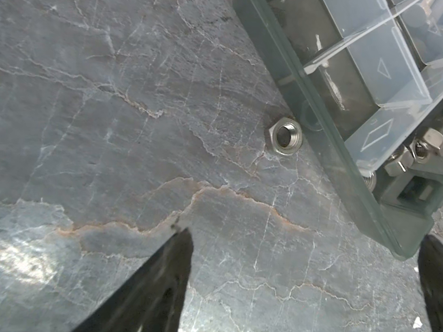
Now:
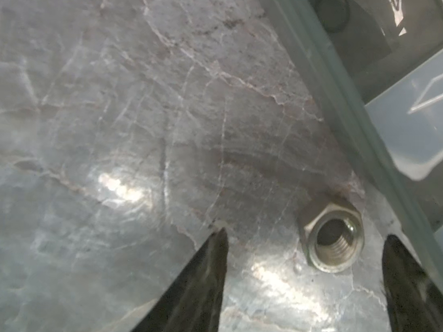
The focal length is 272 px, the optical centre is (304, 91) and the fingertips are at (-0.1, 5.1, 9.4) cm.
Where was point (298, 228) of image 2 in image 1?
[264, 137]
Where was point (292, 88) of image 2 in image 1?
[259, 56]
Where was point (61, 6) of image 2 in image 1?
[131, 1]
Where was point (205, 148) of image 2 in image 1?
[210, 86]
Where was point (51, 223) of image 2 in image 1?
[117, 124]
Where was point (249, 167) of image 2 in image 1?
[235, 99]
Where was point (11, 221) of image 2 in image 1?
[93, 121]
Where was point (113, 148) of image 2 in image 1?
[157, 82]
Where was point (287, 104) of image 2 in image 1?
[256, 65]
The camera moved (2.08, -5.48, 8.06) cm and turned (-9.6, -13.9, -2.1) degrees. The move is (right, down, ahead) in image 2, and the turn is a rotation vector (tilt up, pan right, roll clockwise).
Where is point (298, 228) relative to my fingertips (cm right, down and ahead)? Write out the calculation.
Match in image 1: (264, 137)
Lens distortion: small
Corrected for the turn = (264, 137) rotated by (9.6, 13.9, 2.1) degrees = (330, 90)
Disparity in y = 90 - 228 = -138 px
Pixels from centre = 90 - 91 = -1 px
Depth = (focal length * move down - pixels from centre * move ahead) / disparity = (272 * (-5.48) - (-1) * 8.06) / (-138) = (-1490.56 - (-8.06)) / (-138) = -1482.5 / (-138) = 10.7 cm
Right of the camera ≈ -0.2 cm
Down from the camera ≈ 5.1 cm
Offset = (right, down, depth) - fingertips = (-0.2, 5.1, 10.7) - (-0.1, 5.1, 9.4) = (-0.1, 0.0, 1.3) cm
Between the fingers? maybe
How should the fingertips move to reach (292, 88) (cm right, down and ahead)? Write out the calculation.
Match in image 1: (259, 56)
Lens distortion: small
Corrected for the turn = (259, 56) rotated by (9.6, 13.9, 2.1) degrees = (327, 8)
Disparity in y = 8 - 88 = -80 px
Pixels from centre = 8 - 91 = -83 px
Depth = (focal length * move down - pixels from centre * move ahead) / disparity = (272 * (-5.48) - (-83) * 8.06) / (-80) = (-1490.56 - (-668.98)) / (-80) = -821.58 / (-80) = 10.3 cm
Right of the camera = (x - centre x) * depth / focal length = (292 - 304) * 10.3 / 272 = -0.5 cm
Down from the camera = (y - centre y) * depth / focal length = (88 - 91) * 10.3 / 272 = -0.1 cm
Offset = (right, down, depth) - fingertips = (-0.5, -0.1, 10.3) - (-0.1, 5.1, 9.4) = (-0.4, -5.2, 0.9) cm
Between the fingers? no
